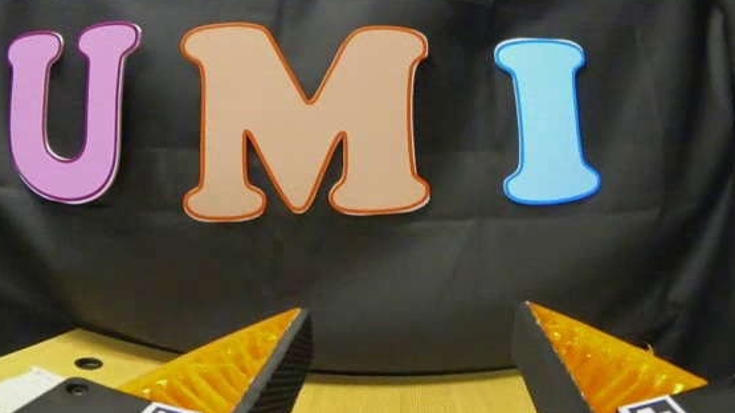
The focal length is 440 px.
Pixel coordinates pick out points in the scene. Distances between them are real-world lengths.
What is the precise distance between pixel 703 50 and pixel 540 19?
43.4 centimetres

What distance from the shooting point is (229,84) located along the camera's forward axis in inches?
21.68

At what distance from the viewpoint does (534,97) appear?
24.44 inches

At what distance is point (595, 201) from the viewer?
0.632 metres

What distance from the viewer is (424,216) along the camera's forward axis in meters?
0.637

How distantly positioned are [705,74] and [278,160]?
0.872 m

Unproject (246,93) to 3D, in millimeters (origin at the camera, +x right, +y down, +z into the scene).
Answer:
(-172, -173, 558)

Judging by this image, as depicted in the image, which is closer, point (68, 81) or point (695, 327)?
point (68, 81)

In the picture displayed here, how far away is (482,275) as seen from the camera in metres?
0.639

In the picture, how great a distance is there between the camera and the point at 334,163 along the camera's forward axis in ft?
1.984

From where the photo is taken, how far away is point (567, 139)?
628 millimetres

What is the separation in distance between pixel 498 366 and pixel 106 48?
0.845 m

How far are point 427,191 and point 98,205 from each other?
0.504 meters

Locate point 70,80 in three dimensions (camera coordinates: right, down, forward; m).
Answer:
(-0.485, -0.196, 0.531)

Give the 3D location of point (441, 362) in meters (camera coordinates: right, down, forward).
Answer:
(0.115, 0.300, 0.662)

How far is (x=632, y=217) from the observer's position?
2.068 feet

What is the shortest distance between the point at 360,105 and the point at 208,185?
0.256m

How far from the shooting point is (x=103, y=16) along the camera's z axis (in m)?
0.538

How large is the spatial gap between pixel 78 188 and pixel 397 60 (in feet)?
1.774
